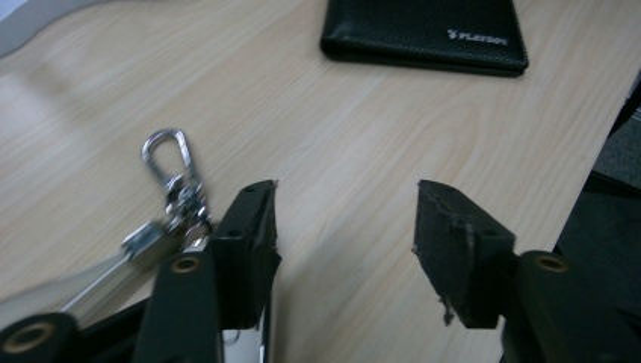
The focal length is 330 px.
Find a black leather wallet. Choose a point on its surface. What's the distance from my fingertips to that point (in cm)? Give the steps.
Where the fingertips would meet: at (348, 203), depth: about 11.4 cm
Black leather wallet: at (457, 35), depth: about 18.4 cm
Ahead = object depth - fingertip depth = 18.4 - 11.4 = 7.0 cm
Right of the fingertips: about 6.8 cm
Down from the fingertips: about -9.0 cm
Total distance = sqrt(ahead^2 + right^2 + down^2) = sqrt(7.0^2 + 6.8^2 + (-9.0)^2) = 13.3 cm
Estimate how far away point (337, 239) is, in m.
0.139
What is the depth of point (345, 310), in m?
0.125
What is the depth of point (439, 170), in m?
0.155
